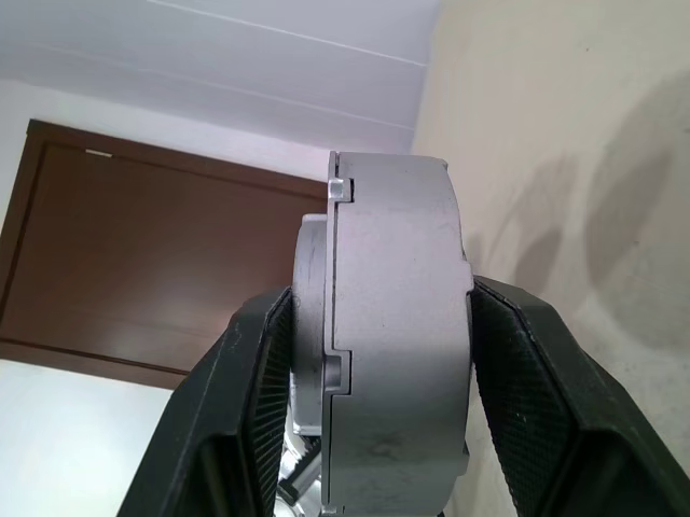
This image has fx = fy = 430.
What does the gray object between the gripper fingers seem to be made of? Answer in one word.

Metal

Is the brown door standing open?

No, the brown door is closed.

How far is the surface at (445, 171) beyond the surface at (428, 419) as seen from the camera?

23 millimeters.

Camera-to-surface at (597, 296) range?

202 millimeters.

What distance is the spot at (392, 355) from the camera at?

80 millimeters.

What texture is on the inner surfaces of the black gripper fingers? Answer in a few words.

Fine raised ridges

